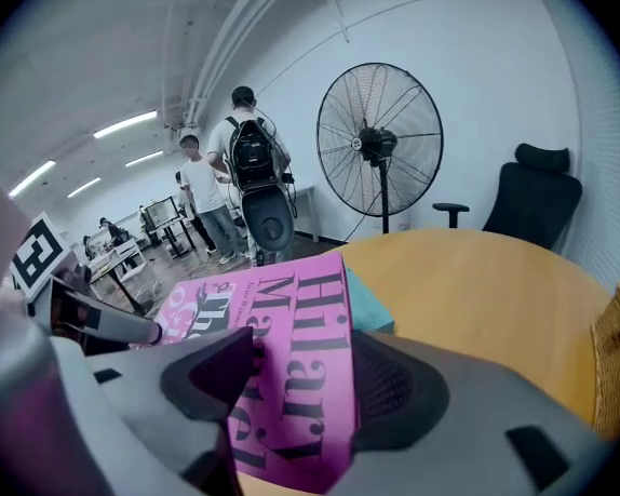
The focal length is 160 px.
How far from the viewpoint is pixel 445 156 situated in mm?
803

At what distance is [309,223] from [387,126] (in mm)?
1543

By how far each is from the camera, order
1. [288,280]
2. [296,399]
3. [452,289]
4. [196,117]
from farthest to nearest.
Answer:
[196,117], [452,289], [288,280], [296,399]

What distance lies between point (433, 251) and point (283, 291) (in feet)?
1.30

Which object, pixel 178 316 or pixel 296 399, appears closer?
pixel 296 399

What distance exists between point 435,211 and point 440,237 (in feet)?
2.84

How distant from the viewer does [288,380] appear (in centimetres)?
7.7

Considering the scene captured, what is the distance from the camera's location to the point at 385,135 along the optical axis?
64.4 cm

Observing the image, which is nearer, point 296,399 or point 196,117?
point 296,399

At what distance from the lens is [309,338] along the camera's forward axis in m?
0.09

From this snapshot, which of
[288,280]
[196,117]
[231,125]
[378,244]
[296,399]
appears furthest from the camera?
[196,117]

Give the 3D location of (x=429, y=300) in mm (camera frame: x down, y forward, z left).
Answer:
(88, 235, -201)

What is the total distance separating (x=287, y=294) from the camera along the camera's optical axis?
11.3cm

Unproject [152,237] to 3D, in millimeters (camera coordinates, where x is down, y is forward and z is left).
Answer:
(-330, 3679, 4634)

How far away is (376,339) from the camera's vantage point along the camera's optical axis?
0.236ft

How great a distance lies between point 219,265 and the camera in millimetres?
2156

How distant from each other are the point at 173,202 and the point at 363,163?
126.34 inches

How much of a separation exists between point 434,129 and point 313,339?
79.8 centimetres

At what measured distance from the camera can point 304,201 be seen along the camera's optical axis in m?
1.97

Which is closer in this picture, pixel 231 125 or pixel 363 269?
pixel 363 269

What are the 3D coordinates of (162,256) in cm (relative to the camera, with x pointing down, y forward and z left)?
(19.2, 293.4, 334.0)

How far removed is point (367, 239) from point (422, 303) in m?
0.25

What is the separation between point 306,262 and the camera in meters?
0.13
